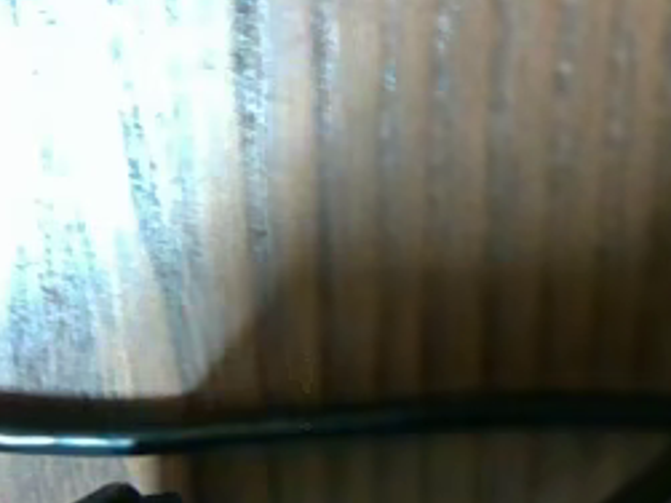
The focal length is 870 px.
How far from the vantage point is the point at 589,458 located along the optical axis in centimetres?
10.0

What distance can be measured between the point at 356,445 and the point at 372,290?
19mm

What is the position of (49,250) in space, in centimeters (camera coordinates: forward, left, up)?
(9.7, 2.8, 0.0)

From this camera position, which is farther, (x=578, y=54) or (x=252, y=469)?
(x=252, y=469)

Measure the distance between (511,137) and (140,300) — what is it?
4.3 centimetres

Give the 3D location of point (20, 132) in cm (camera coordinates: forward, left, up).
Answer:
(9.3, 3.0, 1.2)

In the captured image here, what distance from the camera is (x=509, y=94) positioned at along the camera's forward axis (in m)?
0.087

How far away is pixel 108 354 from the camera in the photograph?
0.331 ft

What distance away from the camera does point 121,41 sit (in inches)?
3.50

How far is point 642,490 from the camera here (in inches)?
3.93

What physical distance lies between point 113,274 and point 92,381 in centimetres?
1.3

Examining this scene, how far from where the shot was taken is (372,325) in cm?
9.7

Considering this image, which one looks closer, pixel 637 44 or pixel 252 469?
pixel 637 44

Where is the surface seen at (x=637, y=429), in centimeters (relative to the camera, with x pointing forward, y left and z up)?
(9.7, -3.5, -2.1)

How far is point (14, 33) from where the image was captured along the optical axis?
90 millimetres

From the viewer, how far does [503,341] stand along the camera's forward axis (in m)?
0.096

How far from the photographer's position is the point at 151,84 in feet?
0.295

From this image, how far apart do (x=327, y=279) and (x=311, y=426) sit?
0.017 m
